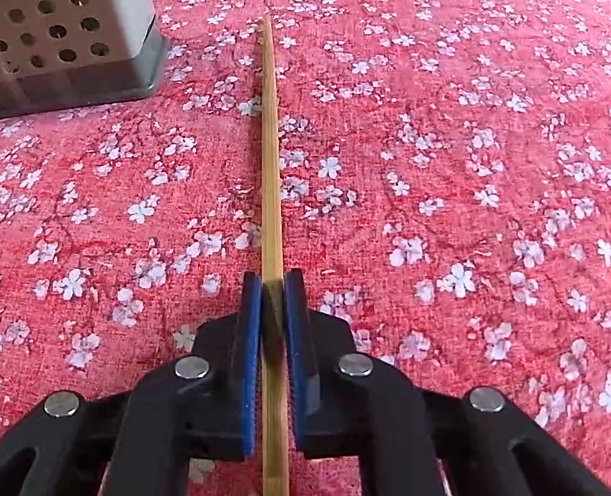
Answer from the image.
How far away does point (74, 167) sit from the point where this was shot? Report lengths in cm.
Around 16.3 cm.

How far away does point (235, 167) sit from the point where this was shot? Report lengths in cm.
Around 16.2 cm.

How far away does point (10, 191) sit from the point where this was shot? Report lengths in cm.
Around 15.6 cm.

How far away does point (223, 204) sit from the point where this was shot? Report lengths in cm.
Around 15.3 cm.

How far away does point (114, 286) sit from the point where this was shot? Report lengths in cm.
Around 13.5 cm.

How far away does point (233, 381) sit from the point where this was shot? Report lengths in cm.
Around 7.6 cm.

